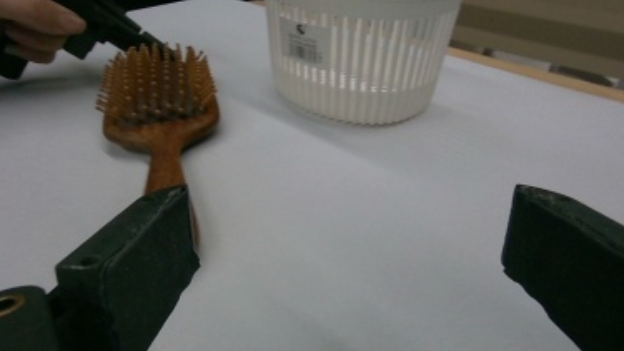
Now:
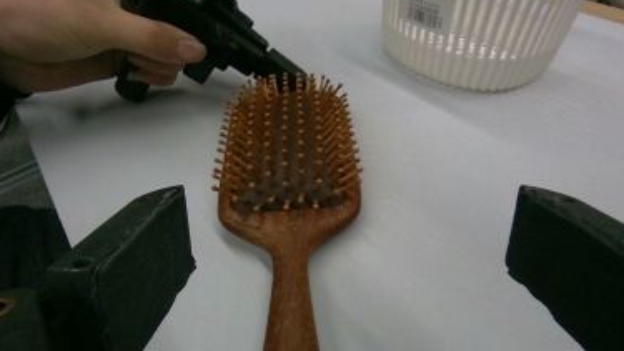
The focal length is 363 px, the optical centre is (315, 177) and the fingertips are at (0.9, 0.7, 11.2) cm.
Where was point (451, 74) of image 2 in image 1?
[338, 108]
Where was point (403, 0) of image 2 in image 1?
[284, 38]
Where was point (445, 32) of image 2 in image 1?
[326, 67]
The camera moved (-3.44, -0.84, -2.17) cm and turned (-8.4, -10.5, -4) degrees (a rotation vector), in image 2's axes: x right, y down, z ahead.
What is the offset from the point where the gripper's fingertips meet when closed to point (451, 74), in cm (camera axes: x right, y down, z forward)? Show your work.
In image 1: (338, 108)
Lens distortion: small
With the camera's turn undone = (338, 108) rotated by (8.4, 10.5, 4) degrees = (416, 52)
Disparity in x = 416 - 451 = -35 px
Pixels from centre = 416 - 315 = 101 px
Depth = (focal length * move right - pixels from centre * move ahead) / disparity = (363 * (-3.44) - 101 * (-2.17)) / (-35) = (-1248.72 - (-219.17)) / (-35) = -1029.55 / (-35) = 29.4 cm
Right of the camera = (x - centre x) * depth / focal length = (451 - 315) * 29.4 / 363 = 11.0 cm
Down from the camera = (y - centre y) * depth / focal length = (74 - 177) * 29.4 / 363 = -8.3 cm
From the fingertips = (right, down, depth) - fingertips = (11.0, -8.3, 29.4) - (0.9, 0.7, 11.2) = (10.1, -9.0, 18.2) cm
If I closed now, would that point be between the fingertips? no
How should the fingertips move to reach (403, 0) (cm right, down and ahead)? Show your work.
In image 1: (284, 38)
Lens distortion: small
With the camera's turn undone = (284, 38) rotated by (8.4, 10.5, 4) degrees = (363, -27)
Disparity in x = 363 - 403 = -40 px
Pixels from centre = 363 - 315 = 48 px
Depth = (focal length * move right - pixels from centre * move ahead) / disparity = (363 * (-3.44) - 48 * (-2.17)) / (-40) = (-1248.72 - (-104.16)) / (-40) = -1144.56 / (-40) = 28.6 cm
Right of the camera = (x - centre x) * depth / focal length = (403 - 315) * 28.6 / 363 = 6.9 cm
Down from the camera = (y - centre y) * depth / focal length = (0 - 177) * 28.6 / 363 = -13.9 cm
From the fingertips = (right, down, depth) - fingertips = (6.9, -13.9, 28.6) - (0.9, 0.7, 11.2) = (6.0, -14.6, 17.4) cm
If I closed now, would that point be between the fingertips? no
